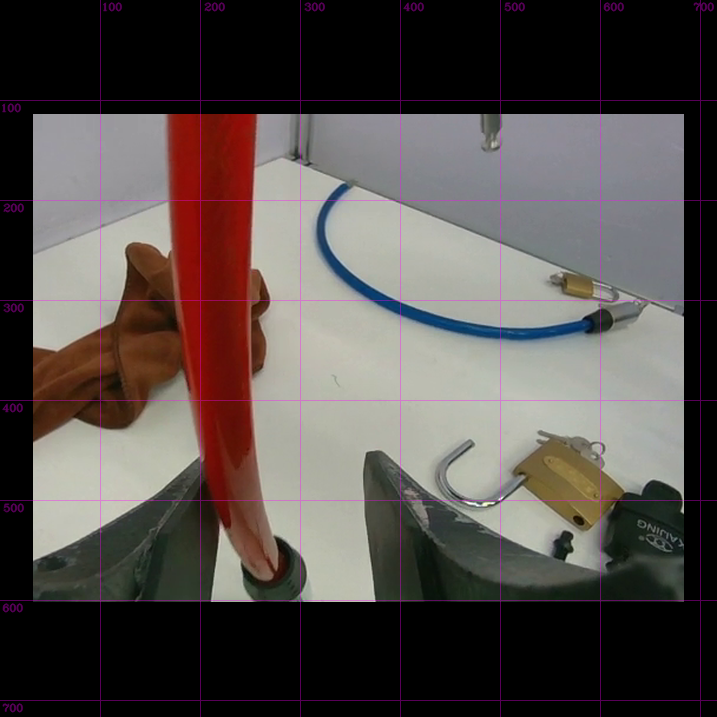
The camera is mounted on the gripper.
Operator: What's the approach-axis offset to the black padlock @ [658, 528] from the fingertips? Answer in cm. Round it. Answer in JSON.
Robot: {"value_cm": 7}
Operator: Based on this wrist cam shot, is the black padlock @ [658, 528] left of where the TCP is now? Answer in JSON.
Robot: {"value": false}
